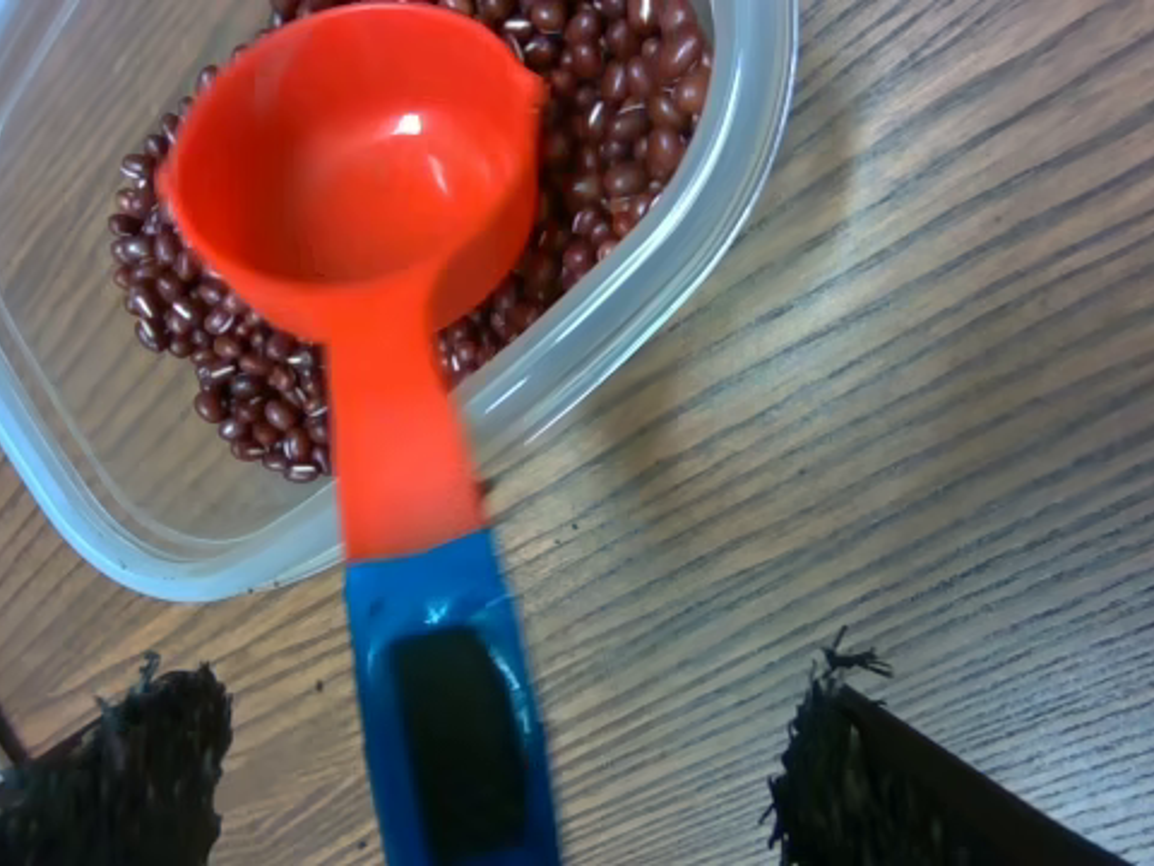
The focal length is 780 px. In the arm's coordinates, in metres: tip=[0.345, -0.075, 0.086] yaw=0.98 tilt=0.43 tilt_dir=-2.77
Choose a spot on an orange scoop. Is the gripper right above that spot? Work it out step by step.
Orange scoop: pixel (349, 167)
Where the gripper would land: (664, 510)
Offset right in the picture ≈ -0.060 m
Offset up in the picture ≈ 0.074 m
Picture right, in the arm's axes = (cos(yaw), sin(yaw)) = (cos(0.98), sin(0.98)) = (0.557, 0.830)
Picture up, in the arm's axes = (-sin(yaw), cos(yaw)) = (-0.830, 0.557)
Move = offset right × picture right + offset up × picture up = -0.060 × (0.557, 0.830) + 0.074 × (-0.830, 0.557) = (-0.095, -0.009) m
Goal = tip + move = (0.345, -0.075) + (-0.095, -0.009) = (0.250, -0.084) m
Distance to move = √((-0.095)² + (-0.009)²) = 0.095 m
Lined up (within 0.02 m)? 0.095 ≥ 0.02, so no
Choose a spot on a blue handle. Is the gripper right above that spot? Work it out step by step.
Blue handle: pixel (441, 672)
Where the gripper would land: (664, 510)
Offset right in the picture ≈ -0.015 m
Offset up in the picture ≈ -0.001 m
Picture right, in the arm's axes = (cos(yaw), sin(yaw)) = (cos(0.98), sin(0.98)) = (0.557, 0.830)
Picture up, in the arm's axes = (-sin(yaw), cos(yaw)) = (-0.830, 0.557)
Move = offset right × picture right + offset up × picture up = -0.015 × (0.557, 0.830) + (-0.001) × (-0.830, 0.557) = (-0.008, -0.013) m
Goal = tip + move = (0.345, -0.075) + (-0.008, -0.013) = (0.337, -0.088) m
Distance to move = √((-0.008)² + (-0.013)²) = 0.015 m
Lined up (within 0.02 m)? 0.015 < 0.02, so yes
